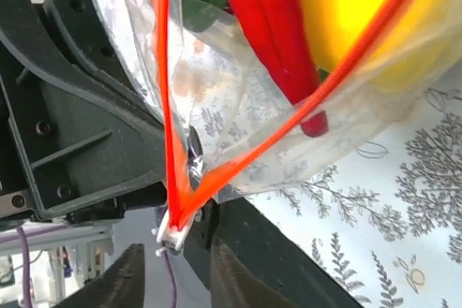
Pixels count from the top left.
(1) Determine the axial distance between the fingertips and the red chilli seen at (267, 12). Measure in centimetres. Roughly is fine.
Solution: 4 centimetres.
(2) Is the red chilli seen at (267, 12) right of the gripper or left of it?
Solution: Right.
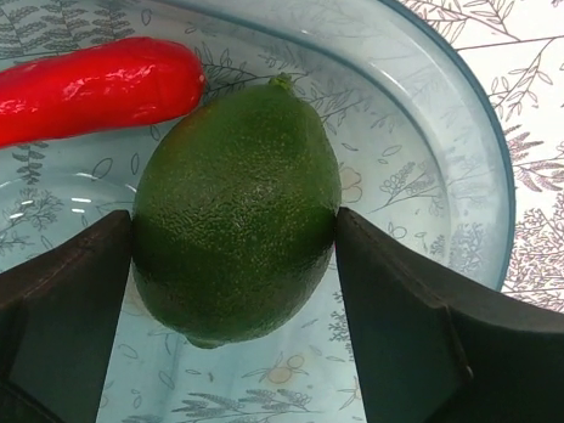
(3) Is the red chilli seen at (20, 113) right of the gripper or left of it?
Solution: Left.
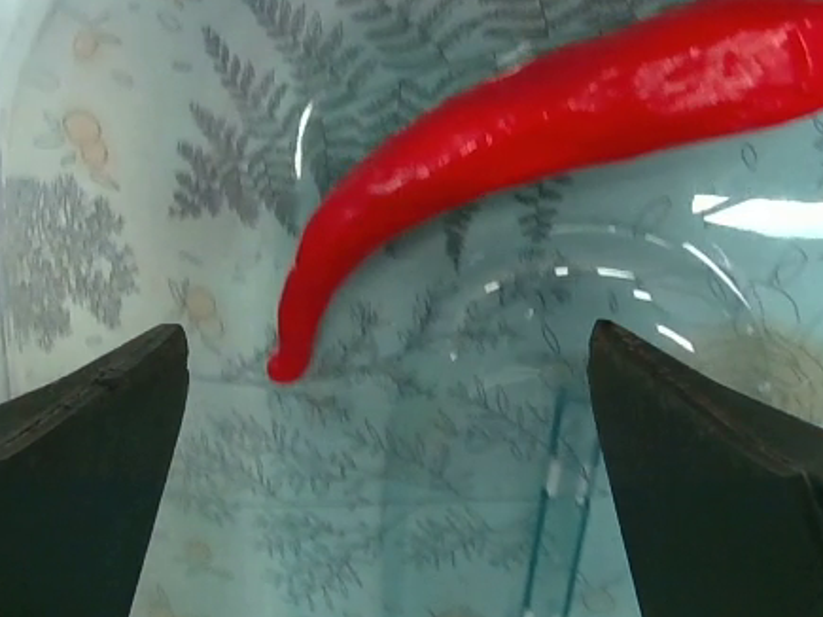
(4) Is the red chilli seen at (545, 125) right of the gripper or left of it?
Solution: Right.
